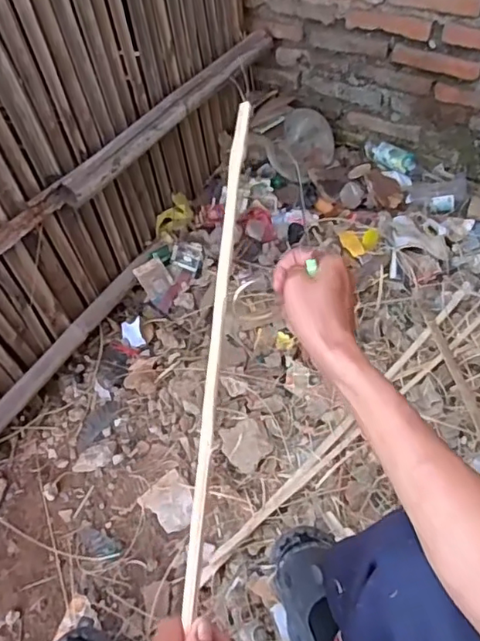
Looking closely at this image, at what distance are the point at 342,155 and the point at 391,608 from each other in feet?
4.599

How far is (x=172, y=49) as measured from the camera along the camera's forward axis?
131.5 centimetres

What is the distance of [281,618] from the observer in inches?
36.04

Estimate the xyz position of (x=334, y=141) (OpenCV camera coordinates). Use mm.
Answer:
(279, -528, 1645)

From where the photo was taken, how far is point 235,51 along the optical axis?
145.9cm

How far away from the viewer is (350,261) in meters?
1.371

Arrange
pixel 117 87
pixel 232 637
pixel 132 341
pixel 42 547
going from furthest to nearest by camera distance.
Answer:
pixel 132 341 > pixel 117 87 > pixel 42 547 > pixel 232 637

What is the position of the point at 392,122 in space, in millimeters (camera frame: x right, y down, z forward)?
(423, -549, 1544)

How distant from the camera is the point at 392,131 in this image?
1559 millimetres

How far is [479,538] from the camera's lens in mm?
389

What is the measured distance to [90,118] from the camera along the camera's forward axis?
1.164 meters

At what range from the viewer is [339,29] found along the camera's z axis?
1.471m

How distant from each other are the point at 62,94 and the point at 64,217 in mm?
244

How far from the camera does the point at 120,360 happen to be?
4.337 ft

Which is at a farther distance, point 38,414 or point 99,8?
point 38,414

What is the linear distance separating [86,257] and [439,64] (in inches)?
38.67

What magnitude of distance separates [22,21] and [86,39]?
0.147 m

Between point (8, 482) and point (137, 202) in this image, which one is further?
point (137, 202)

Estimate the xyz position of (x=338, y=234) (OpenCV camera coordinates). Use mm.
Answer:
(252, -220, 1427)

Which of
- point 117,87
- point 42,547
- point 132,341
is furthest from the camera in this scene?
point 132,341

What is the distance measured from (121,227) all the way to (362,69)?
2.553ft

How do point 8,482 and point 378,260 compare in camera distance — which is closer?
point 8,482

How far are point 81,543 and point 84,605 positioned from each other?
0.114 meters
